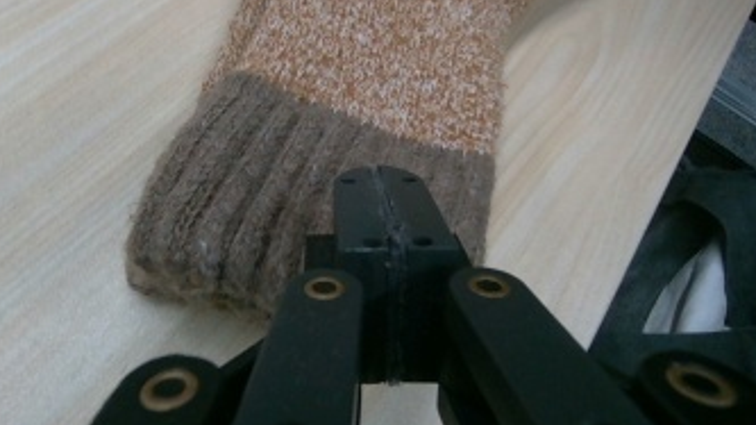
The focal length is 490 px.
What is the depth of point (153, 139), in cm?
16.0
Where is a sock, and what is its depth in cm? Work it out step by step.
Location: (362, 87)
Endpoints: (253, 28), (494, 142)
Size in the image = √((494 − 253)² + (142 − 28)²) = 267 px
Real size ≈ 9.0 cm
Distance from the camera = focal length × real size / size in the image = 490 × 9.0 / 267 = 16.5 cm
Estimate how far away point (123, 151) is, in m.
0.157
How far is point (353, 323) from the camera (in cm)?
6.5
